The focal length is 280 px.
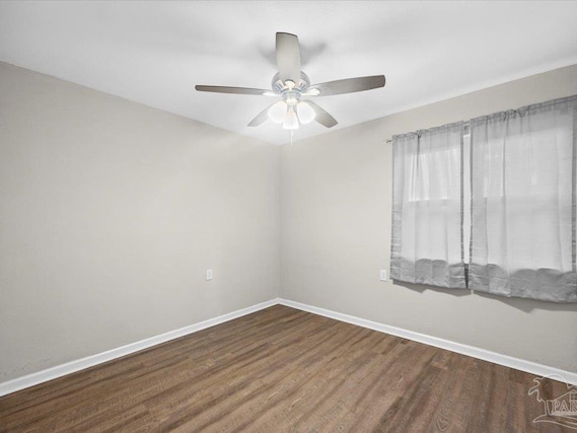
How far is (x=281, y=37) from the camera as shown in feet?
5.12

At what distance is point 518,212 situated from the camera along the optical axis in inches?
88.6

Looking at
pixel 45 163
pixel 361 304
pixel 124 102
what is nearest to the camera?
pixel 45 163

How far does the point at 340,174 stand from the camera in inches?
139

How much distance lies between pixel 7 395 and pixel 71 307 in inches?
25.6

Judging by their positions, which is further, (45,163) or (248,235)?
(248,235)

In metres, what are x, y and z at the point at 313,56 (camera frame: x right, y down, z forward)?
(0.19, -1.17, 2.06)

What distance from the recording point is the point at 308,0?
1.58 m

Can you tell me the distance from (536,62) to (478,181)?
96 centimetres

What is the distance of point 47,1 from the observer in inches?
64.4

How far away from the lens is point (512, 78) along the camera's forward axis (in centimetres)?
229

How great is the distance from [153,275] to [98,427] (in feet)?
4.44

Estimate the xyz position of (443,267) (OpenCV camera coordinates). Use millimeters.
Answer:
(1494, 487, 2652)

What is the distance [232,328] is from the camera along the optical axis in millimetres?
3293

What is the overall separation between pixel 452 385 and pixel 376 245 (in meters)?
1.48

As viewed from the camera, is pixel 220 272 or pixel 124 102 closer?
pixel 124 102

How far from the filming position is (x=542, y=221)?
2.15 m

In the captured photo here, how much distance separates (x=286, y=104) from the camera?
87.1 inches

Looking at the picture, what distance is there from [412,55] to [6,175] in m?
3.11

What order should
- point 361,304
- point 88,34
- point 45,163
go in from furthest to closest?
1. point 361,304
2. point 45,163
3. point 88,34

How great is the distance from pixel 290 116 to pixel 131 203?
175 cm

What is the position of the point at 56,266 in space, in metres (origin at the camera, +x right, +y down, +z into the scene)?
(-1.87, 0.40, 2.38)

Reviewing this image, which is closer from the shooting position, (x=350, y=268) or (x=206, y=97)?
(x=206, y=97)
